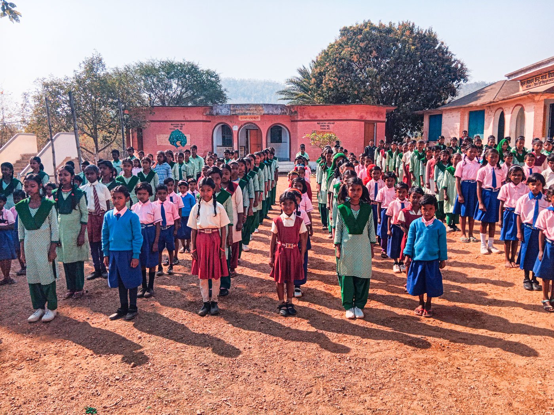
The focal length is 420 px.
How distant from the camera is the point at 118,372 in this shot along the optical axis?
3.69 metres

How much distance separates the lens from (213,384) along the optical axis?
349cm

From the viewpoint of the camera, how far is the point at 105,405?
3.25 meters

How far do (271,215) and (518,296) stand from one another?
21.9ft

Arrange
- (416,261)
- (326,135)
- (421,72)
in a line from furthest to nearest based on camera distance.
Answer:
(421,72) → (326,135) → (416,261)

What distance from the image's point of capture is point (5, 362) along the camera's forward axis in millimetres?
3955

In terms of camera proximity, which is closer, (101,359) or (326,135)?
(101,359)

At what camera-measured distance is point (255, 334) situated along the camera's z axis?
4.37m

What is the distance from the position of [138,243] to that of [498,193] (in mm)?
5451

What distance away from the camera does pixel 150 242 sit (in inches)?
218

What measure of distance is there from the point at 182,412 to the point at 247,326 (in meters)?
1.49

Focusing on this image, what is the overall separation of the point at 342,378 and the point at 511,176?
416cm

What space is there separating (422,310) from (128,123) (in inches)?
807

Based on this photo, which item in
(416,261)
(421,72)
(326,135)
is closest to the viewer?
(416,261)

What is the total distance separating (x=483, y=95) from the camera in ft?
66.8

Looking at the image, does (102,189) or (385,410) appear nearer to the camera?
(385,410)

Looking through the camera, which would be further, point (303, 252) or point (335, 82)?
point (335, 82)

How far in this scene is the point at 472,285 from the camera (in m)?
5.70

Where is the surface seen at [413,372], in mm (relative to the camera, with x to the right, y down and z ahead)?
(1167, 1414, 3590)

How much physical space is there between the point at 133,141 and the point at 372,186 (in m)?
19.8

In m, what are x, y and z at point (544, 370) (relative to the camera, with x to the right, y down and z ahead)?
(2.28, 1.39, 3.57)

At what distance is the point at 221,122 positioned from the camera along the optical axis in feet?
79.4

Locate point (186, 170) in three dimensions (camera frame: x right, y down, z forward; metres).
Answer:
(-2.25, -0.93, 10.48)
